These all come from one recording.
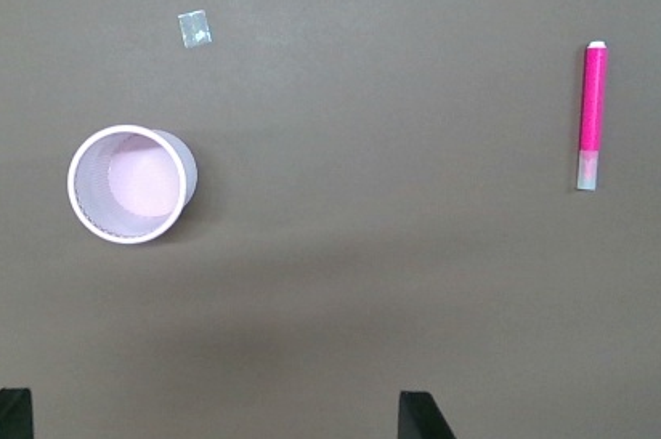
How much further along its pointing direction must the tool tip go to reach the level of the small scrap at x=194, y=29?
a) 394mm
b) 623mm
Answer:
a
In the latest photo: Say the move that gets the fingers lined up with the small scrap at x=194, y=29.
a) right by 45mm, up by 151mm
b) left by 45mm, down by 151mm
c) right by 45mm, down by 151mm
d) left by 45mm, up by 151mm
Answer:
d
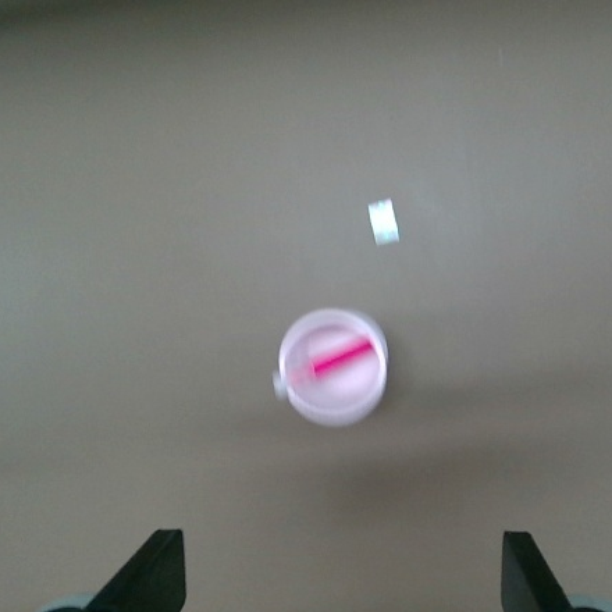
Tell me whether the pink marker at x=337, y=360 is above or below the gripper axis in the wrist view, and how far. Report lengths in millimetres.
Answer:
Up by 10mm.
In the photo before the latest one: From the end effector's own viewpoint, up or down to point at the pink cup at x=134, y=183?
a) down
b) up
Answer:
b
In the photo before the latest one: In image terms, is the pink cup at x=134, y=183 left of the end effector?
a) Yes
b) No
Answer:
a
